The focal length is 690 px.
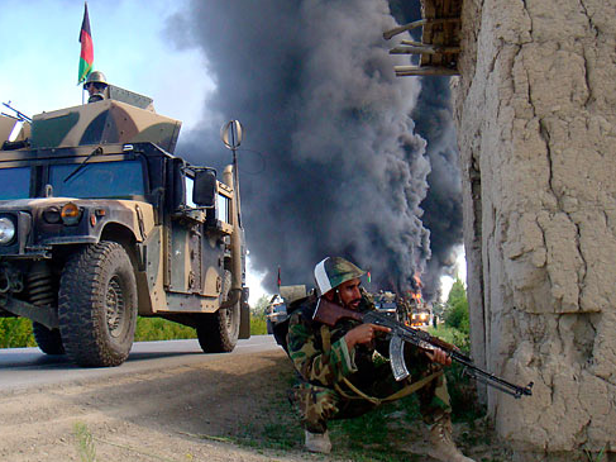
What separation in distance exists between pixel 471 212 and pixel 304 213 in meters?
33.4

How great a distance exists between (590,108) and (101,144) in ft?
14.7

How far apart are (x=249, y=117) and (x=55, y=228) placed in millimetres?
31825

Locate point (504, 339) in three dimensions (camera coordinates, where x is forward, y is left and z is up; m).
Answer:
(3.46, -0.98, -0.55)

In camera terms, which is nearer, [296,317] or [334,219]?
[296,317]

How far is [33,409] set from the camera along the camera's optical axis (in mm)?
3446

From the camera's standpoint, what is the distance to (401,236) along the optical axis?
125 ft

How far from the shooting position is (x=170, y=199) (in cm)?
649

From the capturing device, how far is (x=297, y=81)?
118 feet

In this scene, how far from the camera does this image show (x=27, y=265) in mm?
5214

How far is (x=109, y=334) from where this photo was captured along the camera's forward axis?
5229mm

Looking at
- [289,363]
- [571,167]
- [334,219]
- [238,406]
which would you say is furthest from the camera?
[334,219]

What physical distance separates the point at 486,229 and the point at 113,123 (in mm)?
4468

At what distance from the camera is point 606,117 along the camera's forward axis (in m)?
3.36

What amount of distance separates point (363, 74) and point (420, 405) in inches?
1334

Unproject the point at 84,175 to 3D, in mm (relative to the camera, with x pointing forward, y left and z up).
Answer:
(6282, 2065, 513)

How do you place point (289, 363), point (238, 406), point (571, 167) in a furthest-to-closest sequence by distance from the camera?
1. point (289, 363)
2. point (238, 406)
3. point (571, 167)

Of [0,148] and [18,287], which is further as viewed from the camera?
[0,148]

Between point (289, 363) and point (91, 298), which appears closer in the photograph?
point (91, 298)

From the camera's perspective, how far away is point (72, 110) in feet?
23.0

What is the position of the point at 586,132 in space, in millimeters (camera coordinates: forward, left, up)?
(3355, -1348, 478)

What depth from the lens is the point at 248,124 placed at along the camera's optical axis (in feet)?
120

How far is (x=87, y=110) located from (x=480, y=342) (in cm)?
471
